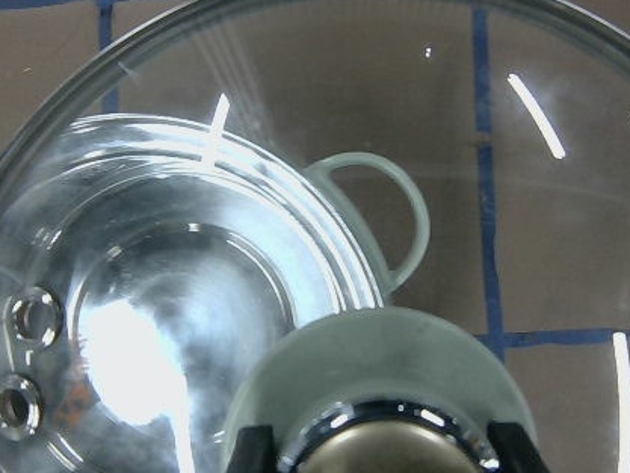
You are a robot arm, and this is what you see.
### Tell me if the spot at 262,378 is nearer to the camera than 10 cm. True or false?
false

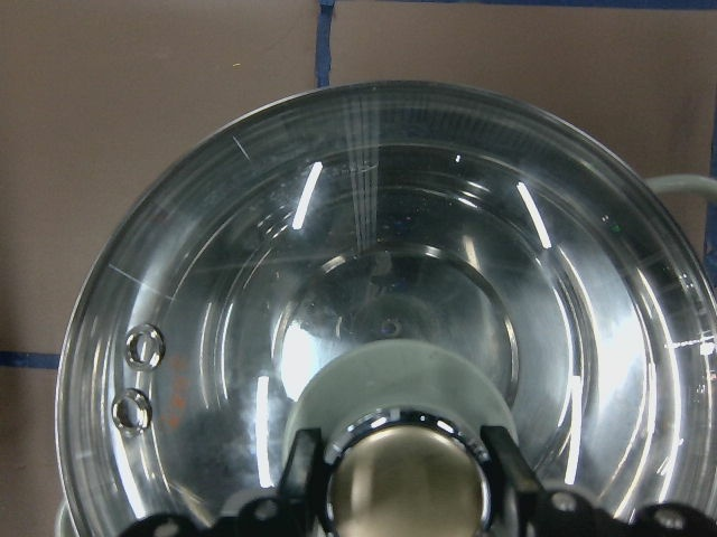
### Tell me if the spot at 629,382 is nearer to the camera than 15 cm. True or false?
false

